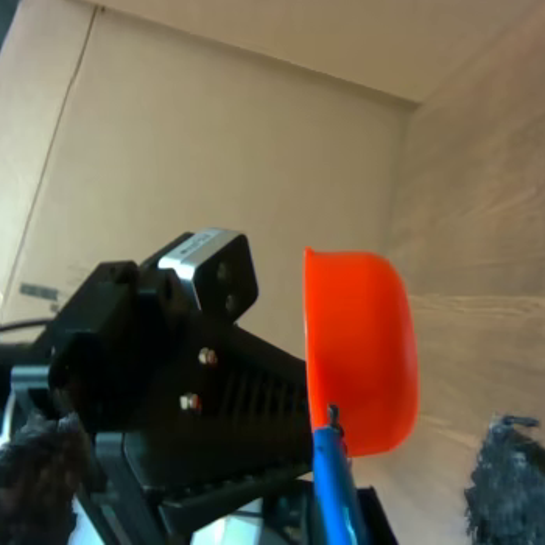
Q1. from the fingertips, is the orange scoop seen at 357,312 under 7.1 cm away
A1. Yes.

